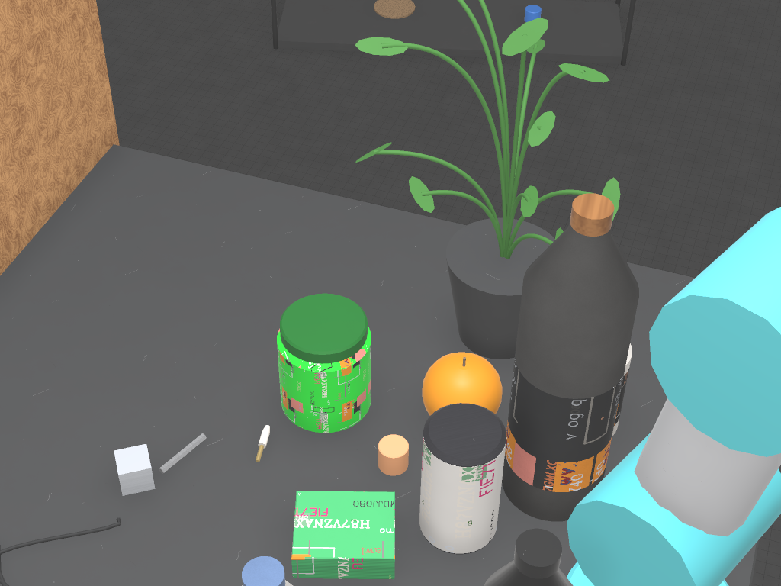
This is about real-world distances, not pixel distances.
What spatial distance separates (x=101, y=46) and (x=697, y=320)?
0.895 metres

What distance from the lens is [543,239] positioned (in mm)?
1138

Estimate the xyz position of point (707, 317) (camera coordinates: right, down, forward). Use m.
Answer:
(0.176, 0.013, 0.715)

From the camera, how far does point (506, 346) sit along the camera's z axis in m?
1.229

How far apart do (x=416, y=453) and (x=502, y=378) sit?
126 mm

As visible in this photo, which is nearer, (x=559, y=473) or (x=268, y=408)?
(x=559, y=473)

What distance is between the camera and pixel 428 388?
1.150 metres

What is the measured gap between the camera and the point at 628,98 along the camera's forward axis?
2.669 m

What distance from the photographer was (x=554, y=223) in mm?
2367

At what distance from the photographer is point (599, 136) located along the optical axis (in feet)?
8.434

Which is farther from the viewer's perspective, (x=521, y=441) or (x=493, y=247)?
(x=493, y=247)

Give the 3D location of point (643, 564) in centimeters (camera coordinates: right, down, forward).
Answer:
(17.2, 18.4, 87.5)

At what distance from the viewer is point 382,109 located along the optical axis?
263.0cm

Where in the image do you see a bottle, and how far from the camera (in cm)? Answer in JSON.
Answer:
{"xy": [569, 365], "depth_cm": 97.4}

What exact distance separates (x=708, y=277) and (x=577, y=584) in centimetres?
37.5

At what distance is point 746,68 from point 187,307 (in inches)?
71.83

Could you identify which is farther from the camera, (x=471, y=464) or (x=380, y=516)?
(x=380, y=516)

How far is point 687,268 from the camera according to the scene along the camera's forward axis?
89.76 inches
